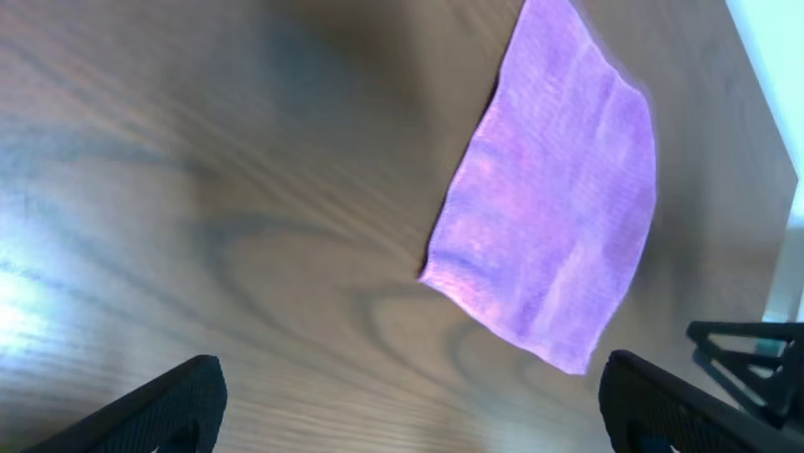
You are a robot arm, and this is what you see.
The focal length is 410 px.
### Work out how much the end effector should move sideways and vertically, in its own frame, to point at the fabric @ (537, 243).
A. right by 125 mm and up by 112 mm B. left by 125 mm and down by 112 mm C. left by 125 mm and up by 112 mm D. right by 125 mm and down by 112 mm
D. right by 125 mm and down by 112 mm

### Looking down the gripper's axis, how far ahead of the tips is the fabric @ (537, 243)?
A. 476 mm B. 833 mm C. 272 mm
C. 272 mm

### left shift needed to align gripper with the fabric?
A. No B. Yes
A. No

